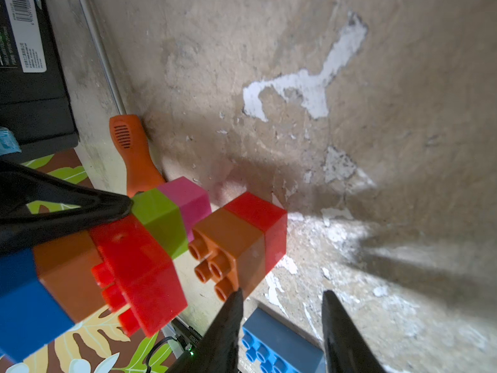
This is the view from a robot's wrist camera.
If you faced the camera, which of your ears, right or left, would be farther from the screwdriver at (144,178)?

left

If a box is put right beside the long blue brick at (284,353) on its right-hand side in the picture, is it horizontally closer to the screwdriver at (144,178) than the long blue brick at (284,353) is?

no

